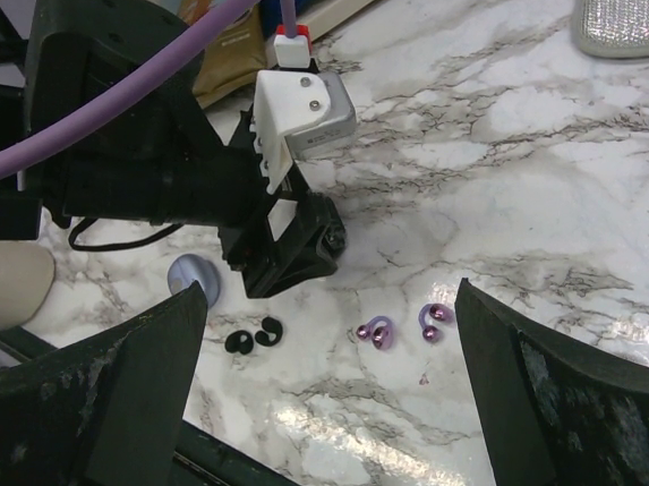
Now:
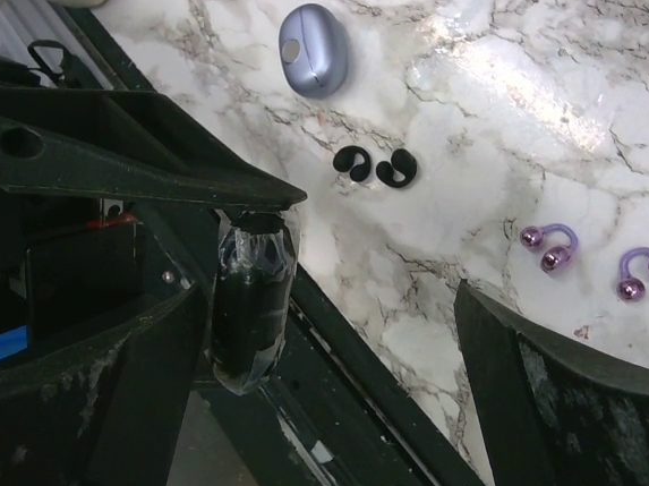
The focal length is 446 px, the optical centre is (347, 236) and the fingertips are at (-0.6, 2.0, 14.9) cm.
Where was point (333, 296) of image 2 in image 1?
[256, 454]
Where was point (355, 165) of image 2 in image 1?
[241, 343]
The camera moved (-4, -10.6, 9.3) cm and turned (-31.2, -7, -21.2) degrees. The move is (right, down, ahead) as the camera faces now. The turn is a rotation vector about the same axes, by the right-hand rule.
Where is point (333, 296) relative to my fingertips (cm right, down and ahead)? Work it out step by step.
Match in image 1: (256, 454)
Lens distortion: small
Without the rotation = (256, 454) rotated by (31.2, 7, 21.2) degrees = (294, 167)
Parallax in y = 167 − 296 = -129 px
Pixels from centre = 167 − 236 = -69 px
Depth = (focal length × move down − pixels from centre × move ahead) ÷ parallax = (446 × (-10.6) − (-69) × 9.3) ÷ (-129) = (-4727.6 − (-641.7)) ÷ (-129) = -4085.9 ÷ (-129) = 31.7 cm
Right of the camera = (x − centre x) × depth ÷ focal length = (333 − 347) × 31.7 ÷ 446 = -1.0 cm
Down from the camera = (y − centre y) × depth ÷ focal length = (296 − 236) × 31.7 ÷ 446 = 4.3 cm
Offset = (right, down, depth) − fingertips = (-1.0, 4.3, 31.7) − (-0.6, 2.0, 14.9) = (-0.4, 2.3, 16.8) cm
Would closing now pinch that exact spot? no
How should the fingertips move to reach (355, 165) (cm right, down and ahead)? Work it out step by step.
Match in image 1: (241, 343)
Lens distortion: small
Without the rotation = (241, 343) rotated by (31.2, 7, 21.2) degrees = (309, 62)
Parallax in y = 62 − 165 = -103 px
Pixels from centre = 62 − 236 = -174 px
Depth = (focal length × move down − pixels from centre × move ahead) ÷ parallax = (446 × (-10.6) − (-174) × 9.3) ÷ (-103) = (-4727.6 − (-1618.2)) ÷ (-103) = -3109.4 ÷ (-103) = 30.2 cm
Right of the camera = (x − centre x) × depth ÷ focal length = (355 − 347) × 30.2 ÷ 446 = 0.5 cm
Down from the camera = (y − centre y) × depth ÷ focal length = (165 − 236) × 30.2 ÷ 446 = -4.8 cm
Offset = (right, down, depth) − fingertips = (0.5, -4.8, 30.2) − (-0.6, 2.0, 14.9) = (1.1, -6.8, 15.3) cm
Would closing now pinch that exact spot? no
